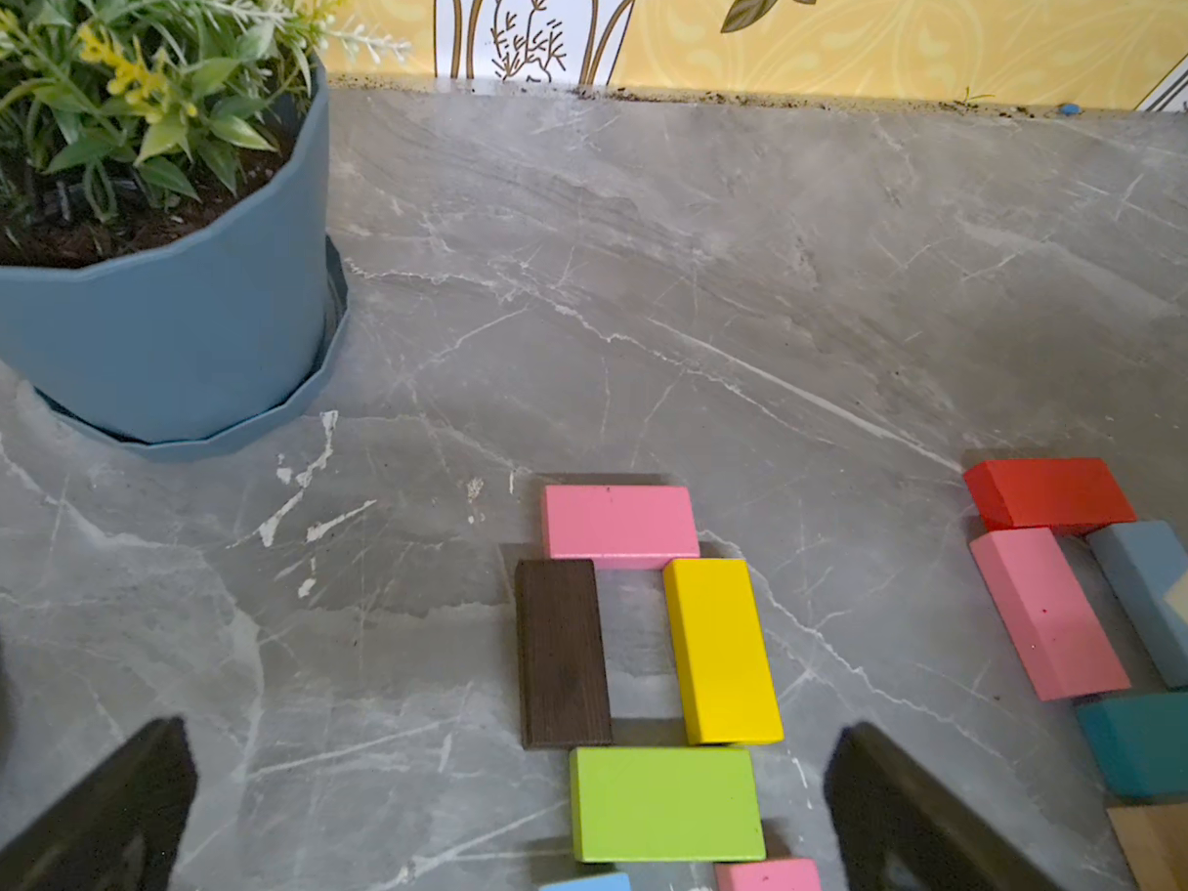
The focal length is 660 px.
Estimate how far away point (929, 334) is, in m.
0.347
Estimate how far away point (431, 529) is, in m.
0.265
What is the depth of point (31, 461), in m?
0.262
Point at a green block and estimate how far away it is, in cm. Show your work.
Position in the image: (666, 803)
Endpoints: (572, 805), (757, 804)
Apparent size = sqrt((757 - 572)^2 + (805 - 804)^2) = 185 px
True size: about 6.1 cm
Distance = focal length * true size / apparent size = 660 * 6.1 / 185 = 21.8 cm
